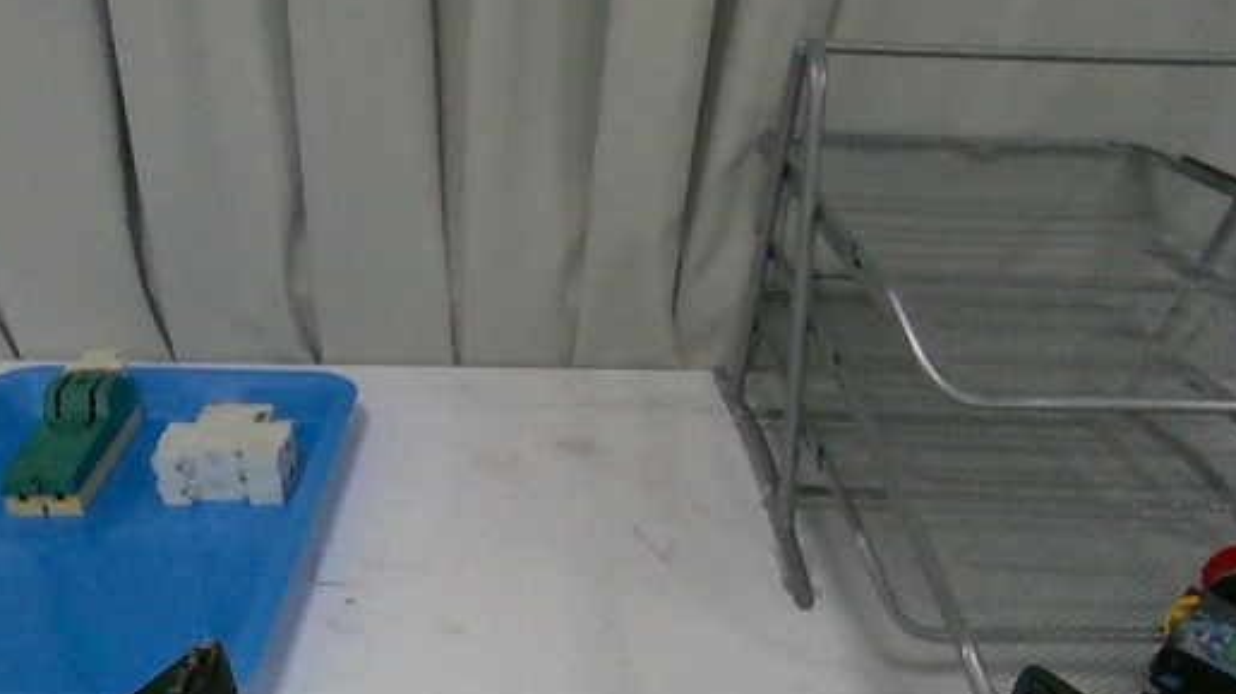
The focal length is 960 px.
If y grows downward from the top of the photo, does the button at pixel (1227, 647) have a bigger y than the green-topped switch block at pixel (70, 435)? yes
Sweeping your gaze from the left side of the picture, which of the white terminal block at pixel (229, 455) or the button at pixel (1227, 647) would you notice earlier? the white terminal block
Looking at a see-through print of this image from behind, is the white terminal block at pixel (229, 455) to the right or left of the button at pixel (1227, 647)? right
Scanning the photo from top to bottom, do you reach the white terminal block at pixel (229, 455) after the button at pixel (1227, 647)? no
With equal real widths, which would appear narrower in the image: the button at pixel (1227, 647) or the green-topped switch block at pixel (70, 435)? the green-topped switch block
